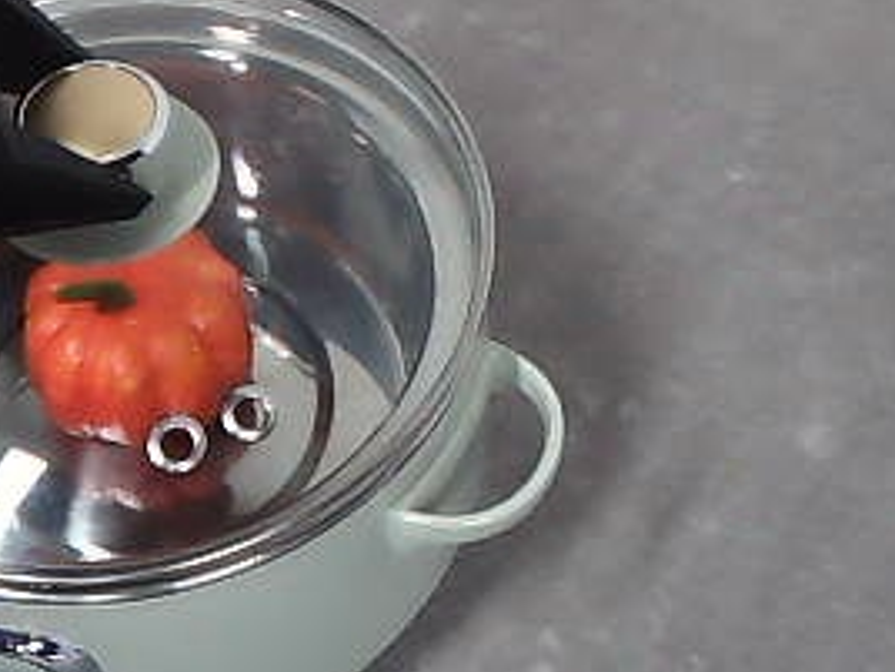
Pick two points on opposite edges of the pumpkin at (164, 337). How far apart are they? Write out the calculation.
True span ≈ 7.7 cm
Opposite edges: (27, 367), (249, 319)
Span in the image = √((249 − 27)² + (367 − 319)²) = 227 px
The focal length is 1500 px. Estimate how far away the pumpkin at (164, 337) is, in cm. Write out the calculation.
Depth = focal length × true span ÷ span in the image = 1500 × 7.7 ÷ 227 = 50.9 cm
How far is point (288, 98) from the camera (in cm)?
55.6
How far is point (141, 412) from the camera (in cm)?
51.5
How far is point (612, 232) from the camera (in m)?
0.675
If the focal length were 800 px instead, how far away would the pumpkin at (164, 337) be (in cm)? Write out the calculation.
Depth = focal length × true span ÷ span in the image = 800 × 7.7 ÷ 227 = 27.1 cm
